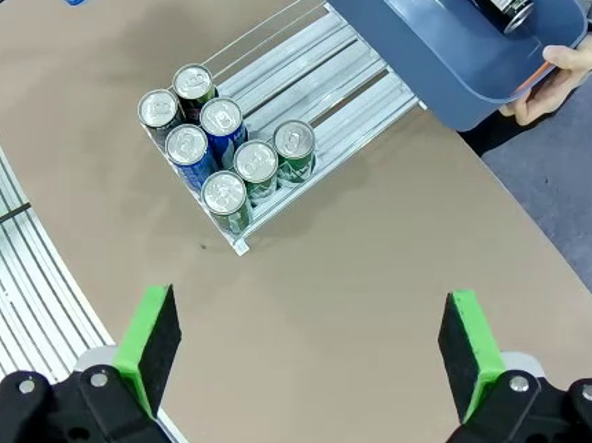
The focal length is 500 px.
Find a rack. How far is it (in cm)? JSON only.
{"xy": [303, 66], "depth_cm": 77.0}
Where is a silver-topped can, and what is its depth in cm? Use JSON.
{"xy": [254, 157], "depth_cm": 57.8}
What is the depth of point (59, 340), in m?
0.753
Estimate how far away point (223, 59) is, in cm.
77.6
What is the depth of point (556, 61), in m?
0.432
